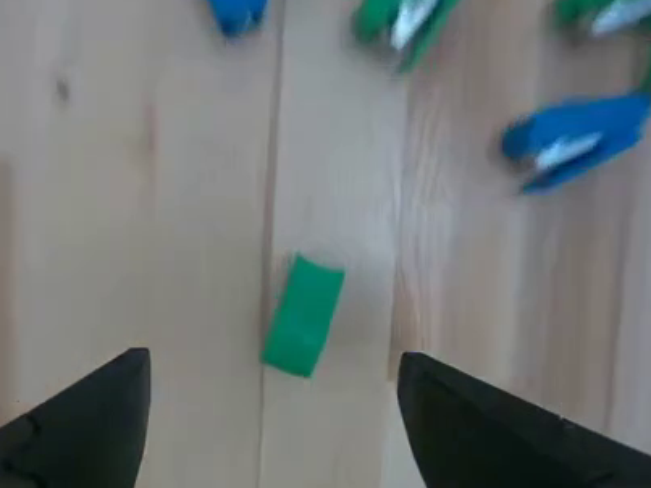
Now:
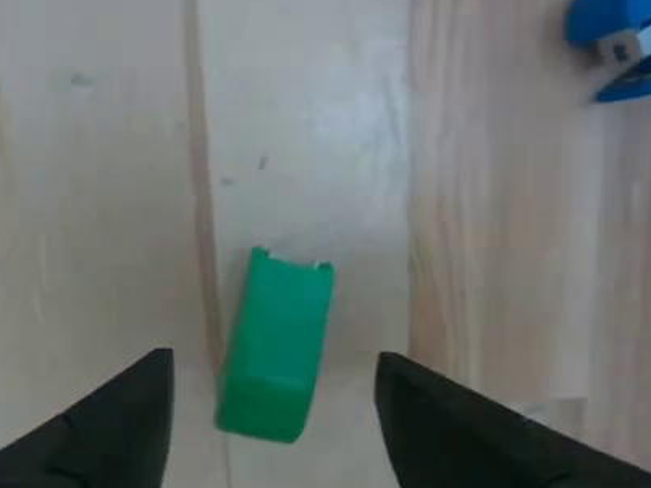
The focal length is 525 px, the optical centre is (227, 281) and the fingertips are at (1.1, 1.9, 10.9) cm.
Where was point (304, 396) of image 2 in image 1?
[316, 349]
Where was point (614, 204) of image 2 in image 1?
[532, 254]
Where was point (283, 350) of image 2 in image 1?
[307, 318]
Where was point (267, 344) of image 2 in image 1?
[299, 309]
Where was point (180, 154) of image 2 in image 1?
[258, 194]
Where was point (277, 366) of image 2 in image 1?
[302, 327]
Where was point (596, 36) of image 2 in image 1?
[517, 156]
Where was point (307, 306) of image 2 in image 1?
[326, 293]
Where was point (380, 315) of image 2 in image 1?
[373, 307]
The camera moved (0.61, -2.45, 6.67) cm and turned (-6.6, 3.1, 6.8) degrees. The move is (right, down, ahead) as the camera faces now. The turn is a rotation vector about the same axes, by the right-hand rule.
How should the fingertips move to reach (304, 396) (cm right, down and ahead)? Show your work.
In image 1: (316, 349)
Lens distortion: small
With the camera's turn undone = (316, 349) rotated by (6.6, -3.1, -6.8) degrees = (290, 279)
Disparity in y = 279 - 396 = -117 px
Pixels from centre = 279 - 281 = -2 px
Depth = (focal length × move down - pixels from centre × move ahead) / disparity = (525 × (-2.45) - (-2) × 6.67) / (-117) = (-1286.25 - (-13.34)) / (-117) = -1272.91 / (-117) = 10.9 cm
Right of the camera = (x - centre x) × depth / focal length = (304 - 227) × 10.9 / 525 = 1.6 cm
Down from the camera = (y - centre y) × depth / focal length = (396 - 281) × 10.9 / 525 = 2.4 cm
Offset = (right, down, depth) - fingertips = (1.6, 2.4, 10.9) - (1.1, 1.9, 10.9) = (0.5, 0.5, 0.0) cm
Is that point where the fingertips would close? yes
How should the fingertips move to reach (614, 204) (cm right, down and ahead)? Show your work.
In image 1: (532, 254)
Lens distortion: small
With the camera's turn undone = (532, 254) rotated by (6.6, -3.1, -6.8) degrees = (491, 161)
Disparity in x = 491 - 614 = -123 px
Pixels from centre = 491 - 227 = 264 px
Depth = (focal length × move right - pixels from centre × move ahead) / disparity = (525 × 0.61 - 264 × 6.67) / (-123) = (320.25 - 1760.88) / (-123) = -1440.63 / (-123) = 11.7 cm
Right of the camera = (x - centre x) × depth / focal length = (614 - 227) × 11.7 / 525 = 8.6 cm
Down from the camera = (y - centre y) × depth / focal length = (204 - 281) × 11.7 / 525 = -1.7 cm
Offset = (right, down, depth) - fingertips = (8.6, -1.7, 11.7) - (1.1, 1.9, 10.9) = (7.5, -3.6, 0.8) cm
Is that point where the fingertips would close? no
